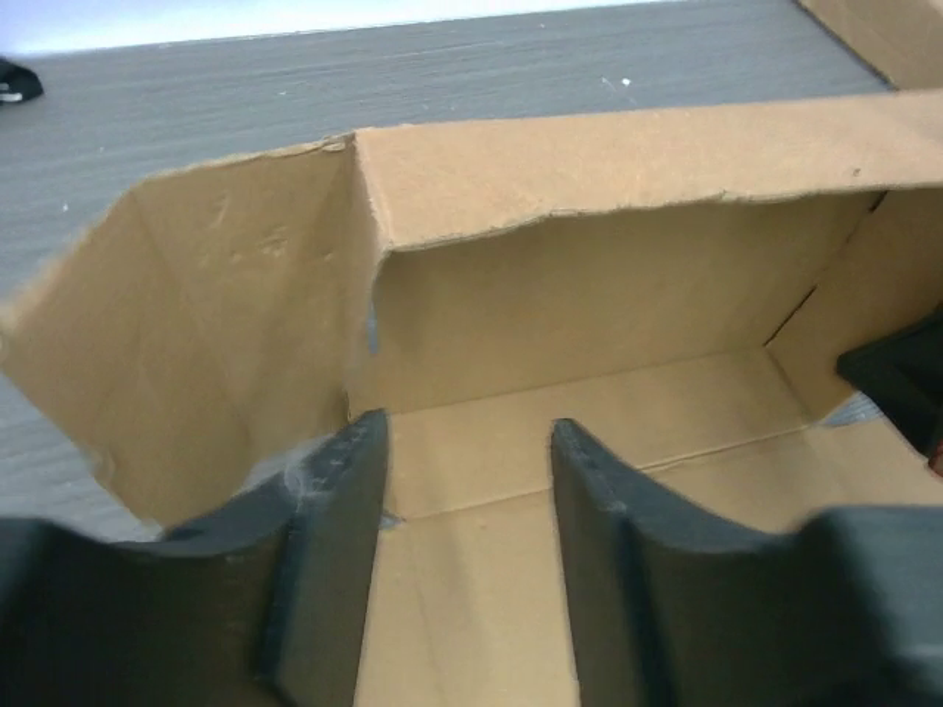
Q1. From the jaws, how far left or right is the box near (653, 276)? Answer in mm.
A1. 90 millimetres right

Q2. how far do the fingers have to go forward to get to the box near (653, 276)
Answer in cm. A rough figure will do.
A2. Roughly 13 centimetres

